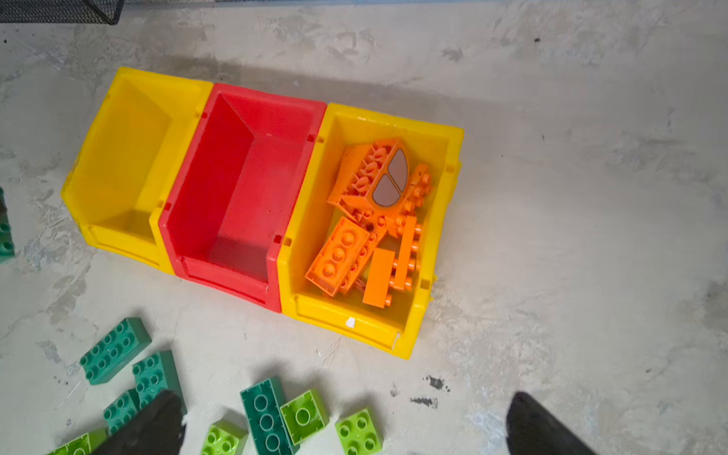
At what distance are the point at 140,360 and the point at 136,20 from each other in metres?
0.447

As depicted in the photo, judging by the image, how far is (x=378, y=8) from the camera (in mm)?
415

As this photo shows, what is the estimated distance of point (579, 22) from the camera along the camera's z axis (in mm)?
374

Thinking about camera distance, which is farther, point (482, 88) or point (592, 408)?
point (482, 88)

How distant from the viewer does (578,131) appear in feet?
1.129

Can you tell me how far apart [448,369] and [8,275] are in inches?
20.98

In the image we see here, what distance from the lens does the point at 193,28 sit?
1.468ft

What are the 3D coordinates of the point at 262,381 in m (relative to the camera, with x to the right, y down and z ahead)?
(-0.094, 0.132, 0.297)

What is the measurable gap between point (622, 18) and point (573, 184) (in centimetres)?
18.5

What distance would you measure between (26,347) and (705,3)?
2.669 ft

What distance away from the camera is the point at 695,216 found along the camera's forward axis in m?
0.313

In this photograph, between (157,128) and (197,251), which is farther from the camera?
(157,128)

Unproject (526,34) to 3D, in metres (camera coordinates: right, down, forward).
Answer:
(0.177, -0.198, 0.378)

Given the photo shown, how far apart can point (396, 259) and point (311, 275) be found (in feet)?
0.258

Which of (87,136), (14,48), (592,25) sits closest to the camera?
(87,136)

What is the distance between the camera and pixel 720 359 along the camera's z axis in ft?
0.932

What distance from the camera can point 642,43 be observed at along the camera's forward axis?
1.179ft

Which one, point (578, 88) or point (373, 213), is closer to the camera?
point (373, 213)

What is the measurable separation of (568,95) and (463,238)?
0.178 m

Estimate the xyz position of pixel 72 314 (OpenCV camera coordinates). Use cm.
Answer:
(-34.0, 9.5, 36.5)

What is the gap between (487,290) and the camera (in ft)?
1.042

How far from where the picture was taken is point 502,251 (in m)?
0.324

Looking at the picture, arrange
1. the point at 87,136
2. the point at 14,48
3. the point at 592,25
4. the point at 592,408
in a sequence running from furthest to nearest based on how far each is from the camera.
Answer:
the point at 14,48 > the point at 592,25 > the point at 87,136 > the point at 592,408
